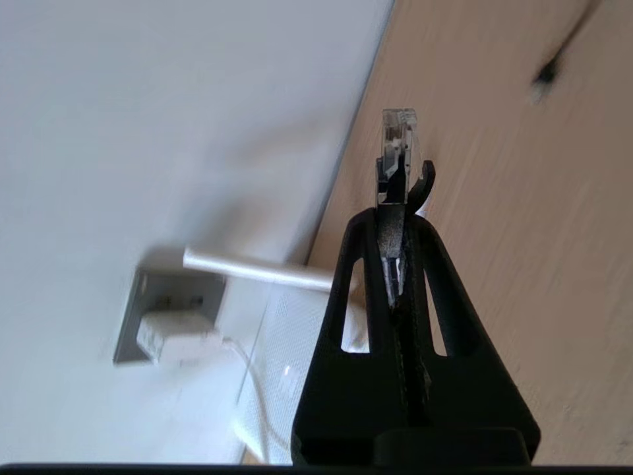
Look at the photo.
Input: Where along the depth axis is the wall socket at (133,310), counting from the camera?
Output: 394 millimeters
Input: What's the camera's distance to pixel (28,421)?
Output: 372 millimeters
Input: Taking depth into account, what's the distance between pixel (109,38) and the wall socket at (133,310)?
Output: 220 millimeters
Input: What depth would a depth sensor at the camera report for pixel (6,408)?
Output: 358 millimeters
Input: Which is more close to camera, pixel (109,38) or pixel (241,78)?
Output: Pixel (109,38)
